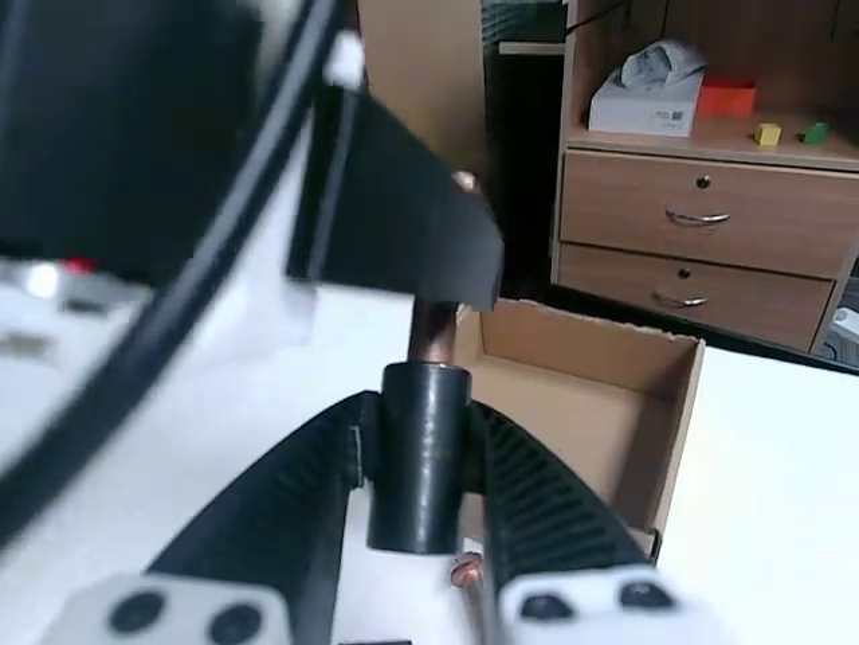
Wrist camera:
how far away is the black sleeve from the camera in this shot
=> 12.5 centimeters.
How much is the width of the black sleeve?
=> 1.8 centimeters.
how long is the black sleeve
=> 3.9 centimeters.
